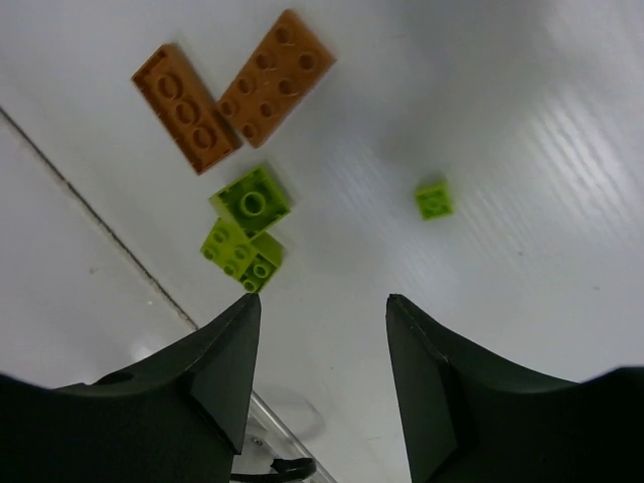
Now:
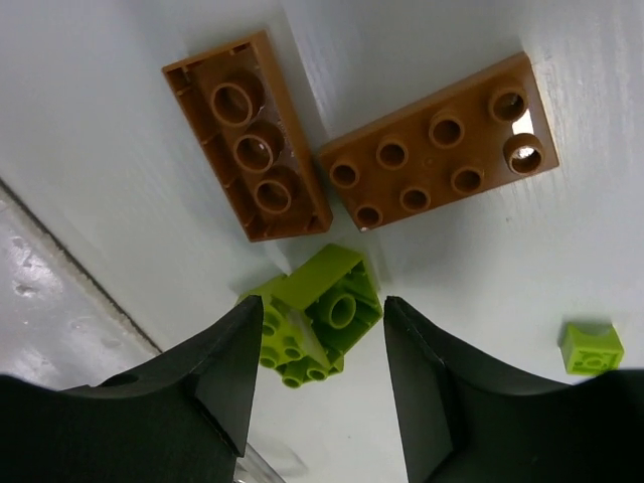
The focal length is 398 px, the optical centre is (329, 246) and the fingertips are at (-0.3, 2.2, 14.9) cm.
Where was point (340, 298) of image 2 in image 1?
[248, 194]
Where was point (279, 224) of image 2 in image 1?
[210, 158]
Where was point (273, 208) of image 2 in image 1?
[203, 147]
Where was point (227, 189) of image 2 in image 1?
[177, 141]
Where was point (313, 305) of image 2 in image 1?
[232, 204]
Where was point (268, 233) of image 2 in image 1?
[204, 165]
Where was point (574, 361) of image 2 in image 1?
[422, 208]
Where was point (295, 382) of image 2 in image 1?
[251, 285]
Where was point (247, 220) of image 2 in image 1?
[192, 160]
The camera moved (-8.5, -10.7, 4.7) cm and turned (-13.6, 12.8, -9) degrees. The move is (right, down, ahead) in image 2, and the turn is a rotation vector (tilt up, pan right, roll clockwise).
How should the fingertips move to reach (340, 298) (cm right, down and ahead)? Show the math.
Match in image 1: (248, 194)
Lens distortion: small
Corrected for the turn = (248, 194) rotated by (13.6, -12.8, 9) degrees = (159, 63)
Parallax in y = 63 − 298 = -235 px
Pixels from centre = 63 − 246 = -183 px
Depth = (focal length × move down − pixels from centre × move ahead) ÷ parallax = (398 × (-10.7) − (-183) × 4.7) ÷ (-235) = (-4258.6 − (-860.1)) ÷ (-235) = -3398.5 ÷ (-235) = 14.5 cm
Right of the camera = (x − centre x) × depth ÷ focal length = (340 − 329) × 14.5 ÷ 398 = 0.4 cm
Down from the camera = (y − centre y) × depth ÷ focal length = (298 − 246) × 14.5 ÷ 398 = 1.9 cm
Offset = (right, down, depth) − fingertips = (0.4, 1.9, 14.5) − (-0.3, 2.2, 14.9) = (0.7, -0.3, -0.4) cm
If I closed now, would that point be between the fingertips? yes
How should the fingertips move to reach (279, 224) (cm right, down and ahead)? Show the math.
Match in image 1: (210, 158)
Lens distortion: small
Corrected for the turn = (210, 158) rotated by (13.6, -12.8, 9) degrees = (114, 6)
Parallax in y = 6 − 224 = -218 px
Pixels from centre = 6 − 246 = -240 px
Depth = (focal length × move down − pixels from centre × move ahead) ÷ parallax = (398 × (-10.7) − (-240) × 4.7) ÷ (-218) = (-4258.6 − (-1128)) ÷ (-218) = -3130.6 ÷ (-218) = 14.4 cm
Right of the camera = (x − centre x) × depth ÷ focal length = (279 − 329) × 14.4 ÷ 398 = -1.8 cm
Down from the camera = (y − centre y) × depth ÷ focal length = (224 − 246) × 14.4 ÷ 398 = -0.8 cm
Offset = (right, down, depth) − fingertips = (-1.8, -0.8, 14.4) − (-0.3, 2.2, 14.9) = (-1.5, -3.0, -0.5) cm
If I closed now, would that point be between the fingertips? no
